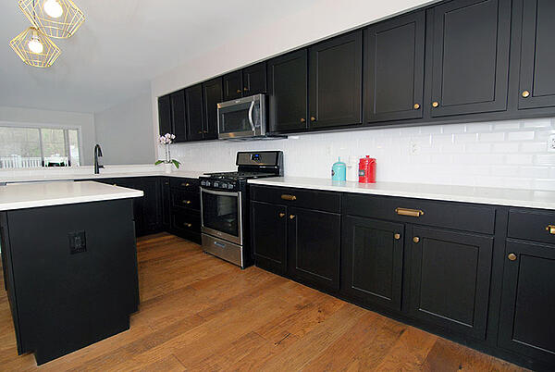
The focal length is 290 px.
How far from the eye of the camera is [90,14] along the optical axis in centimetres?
285

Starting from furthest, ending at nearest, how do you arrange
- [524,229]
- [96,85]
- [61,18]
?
[96,85] → [61,18] → [524,229]

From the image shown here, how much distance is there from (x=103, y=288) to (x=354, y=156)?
7.10ft

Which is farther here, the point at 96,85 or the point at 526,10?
the point at 96,85

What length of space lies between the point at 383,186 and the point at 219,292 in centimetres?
158

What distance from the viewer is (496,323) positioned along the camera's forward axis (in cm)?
156

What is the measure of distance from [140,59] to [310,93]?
283 cm

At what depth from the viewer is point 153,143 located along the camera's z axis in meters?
5.73

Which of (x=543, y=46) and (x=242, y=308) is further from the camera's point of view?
(x=242, y=308)

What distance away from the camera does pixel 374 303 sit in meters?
2.05

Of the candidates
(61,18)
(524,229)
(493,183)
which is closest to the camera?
(524,229)

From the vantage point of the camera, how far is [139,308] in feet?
7.02

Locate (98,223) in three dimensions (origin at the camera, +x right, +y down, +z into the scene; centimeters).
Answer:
(-109, 23, 174)

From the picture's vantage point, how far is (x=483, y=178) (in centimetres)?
202

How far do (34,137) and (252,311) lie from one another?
25.1 ft

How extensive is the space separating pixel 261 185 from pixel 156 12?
1959mm

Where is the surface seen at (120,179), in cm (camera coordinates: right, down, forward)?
(-211, -9, 385)

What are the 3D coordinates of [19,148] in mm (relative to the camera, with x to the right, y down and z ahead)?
(-6012, -874, 6684)

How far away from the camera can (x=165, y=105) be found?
15.4ft

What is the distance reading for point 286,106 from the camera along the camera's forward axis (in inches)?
112

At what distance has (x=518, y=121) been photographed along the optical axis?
1.87 metres

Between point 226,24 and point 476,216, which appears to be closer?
point 476,216

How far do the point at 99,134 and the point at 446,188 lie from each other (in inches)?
314
